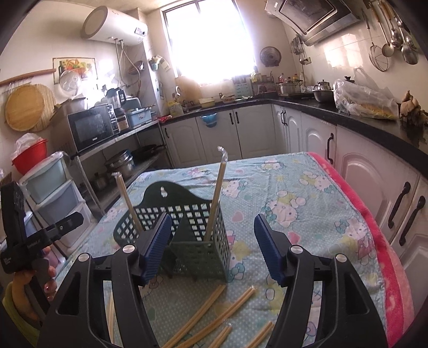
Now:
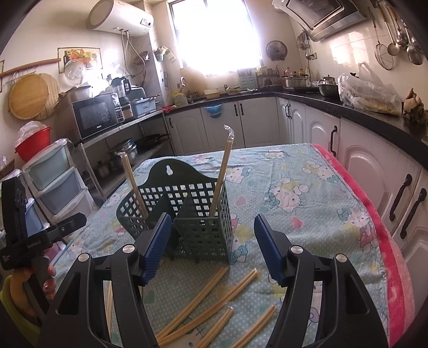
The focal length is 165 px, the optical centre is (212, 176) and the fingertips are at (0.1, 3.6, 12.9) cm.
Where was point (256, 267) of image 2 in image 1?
[253, 285]
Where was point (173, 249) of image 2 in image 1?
[171, 268]
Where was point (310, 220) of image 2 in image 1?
[308, 235]
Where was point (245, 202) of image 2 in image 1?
[241, 218]
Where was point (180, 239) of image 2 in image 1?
[177, 260]
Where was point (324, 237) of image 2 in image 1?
[322, 251]
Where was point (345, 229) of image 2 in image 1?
[342, 242]
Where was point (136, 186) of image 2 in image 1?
[131, 206]
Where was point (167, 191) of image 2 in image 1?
[163, 212]
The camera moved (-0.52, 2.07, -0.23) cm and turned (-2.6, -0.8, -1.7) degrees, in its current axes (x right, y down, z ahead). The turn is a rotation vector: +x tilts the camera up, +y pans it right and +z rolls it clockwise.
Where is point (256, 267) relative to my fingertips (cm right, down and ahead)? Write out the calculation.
In image 1: (253, 285)
Lens distortion: too large to triangulate
Estimated depth: about 22.2 cm
Right of the camera: about 6.8 cm
Down from the camera: about 14.4 cm
Offset = (right, down, depth) - fingertips = (6.8, 14.4, 22.2) - (0.1, 3.6, 12.9) = (6.7, 10.8, 9.3) cm
Would closing now pinch that exact spot? no
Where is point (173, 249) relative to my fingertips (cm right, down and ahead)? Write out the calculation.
In image 1: (171, 268)
Lens distortion: too large to triangulate
Estimated depth: about 25.7 cm
Right of the camera: about -6.8 cm
Down from the camera: about 12.6 cm
Offset = (right, down, depth) - fingertips = (-6.8, 12.6, 25.7) - (0.1, 3.6, 12.9) = (-6.9, 9.0, 12.8) cm
Would closing now pinch that exact spot? no
